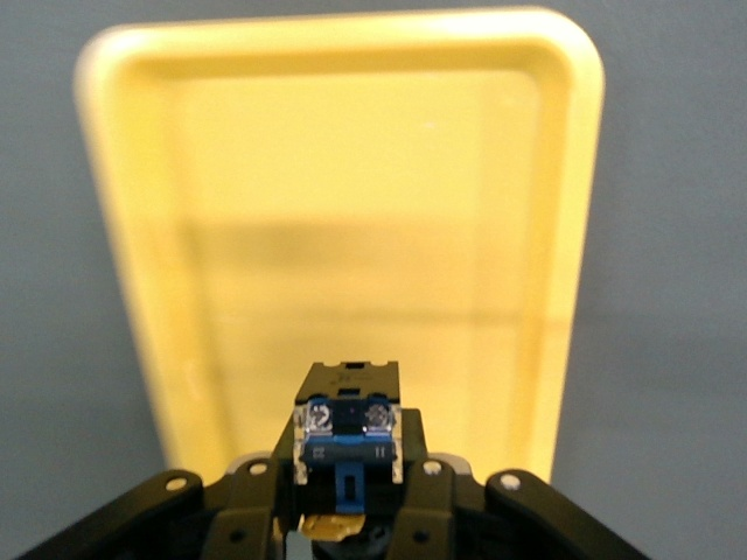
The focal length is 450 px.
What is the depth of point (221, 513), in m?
0.094
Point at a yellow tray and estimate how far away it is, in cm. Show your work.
Location: (346, 187)
Edge pixels: (114, 245), (582, 243)
Size in the image = sqrt((582 - 114)^2 + (245 - 243)^2) = 468 px
Real size: about 26.5 cm
Depth = focal length * real size / size in the image = 450 * 26.5 / 468 = 25.5 cm
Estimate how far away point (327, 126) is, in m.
0.255
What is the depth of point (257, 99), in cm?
25.4
